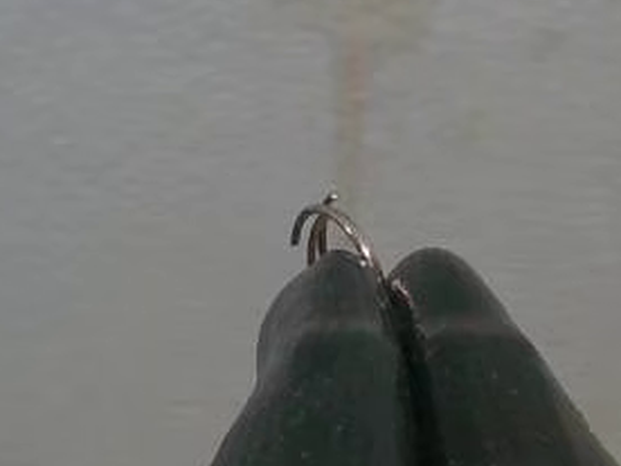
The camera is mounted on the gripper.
The camera sees the surface at (552,386) at a depth of 0.073 metres.
As far as I can tell, the surface at (169,41) is 0.312 metres from the camera.
Depth-wise, of the surface at (293,169) and the surface at (496,370), the nearer is the surface at (496,370).
Measured from the camera, the surface at (122,169) is 0.340 metres away.
The range from the camera to the surface at (52,408) is 0.406 metres.
